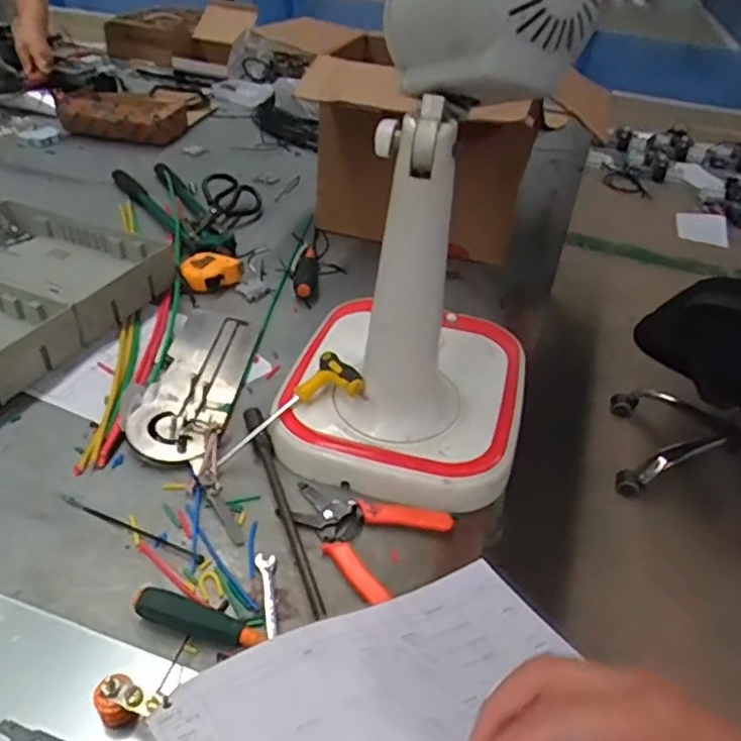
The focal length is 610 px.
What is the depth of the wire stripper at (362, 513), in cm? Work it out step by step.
Edges: (299, 490), (454, 523)
Real span across the line of sight: about 14.2 cm
Span in the image = sqrt((454 - 299)^2 + (523 - 490)^2) = 158 px
Depth = focal length * real span / span in the image = 610 * 14.2 / 158 = 54.8 cm
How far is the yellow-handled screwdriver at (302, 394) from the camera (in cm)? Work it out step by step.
Edges: (216, 462), (365, 386)
Real span across the line of sight: about 16.6 cm
Span in the image = sqrt((365 - 216)^2 + (462 - 386)^2) = 167 px
Depth = focal length * real span / span in the image = 610 * 16.6 / 167 = 60.6 cm
